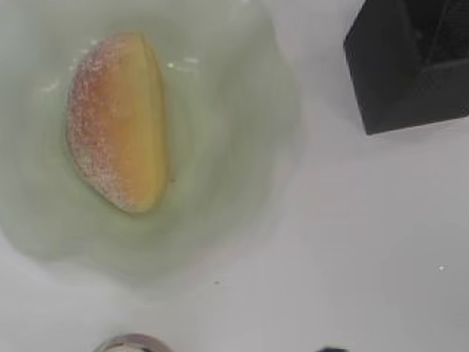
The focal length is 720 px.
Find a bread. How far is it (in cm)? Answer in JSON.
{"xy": [117, 141], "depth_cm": 43.7}
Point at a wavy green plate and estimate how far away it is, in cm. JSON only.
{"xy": [230, 93], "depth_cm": 48.8}
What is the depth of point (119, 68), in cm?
44.7
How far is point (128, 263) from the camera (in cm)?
45.5
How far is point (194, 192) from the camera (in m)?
0.48
